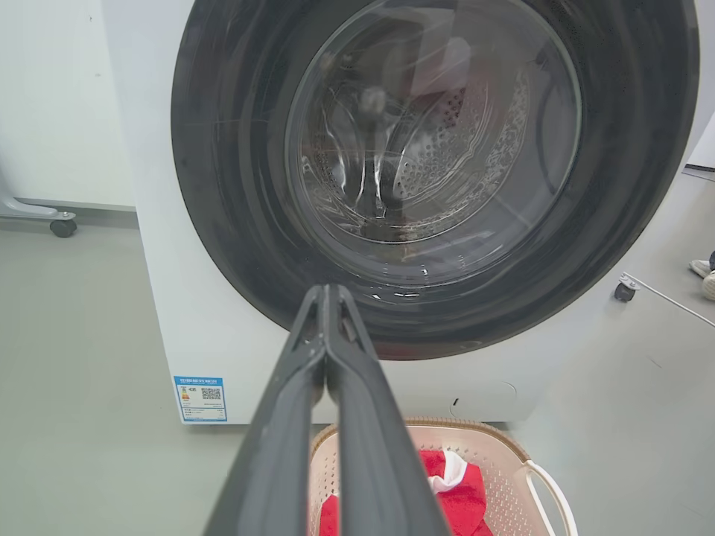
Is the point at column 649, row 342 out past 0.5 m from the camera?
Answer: Yes.
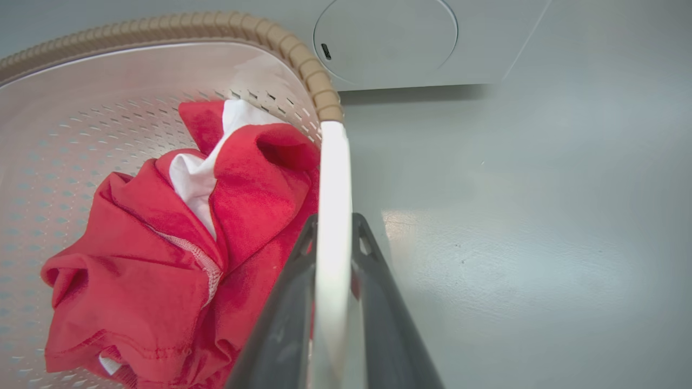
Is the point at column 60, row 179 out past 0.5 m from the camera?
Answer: No.
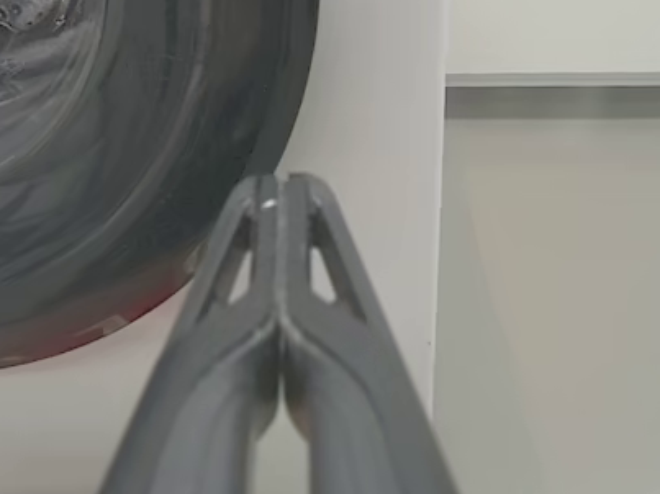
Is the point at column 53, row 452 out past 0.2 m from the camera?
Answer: Yes.
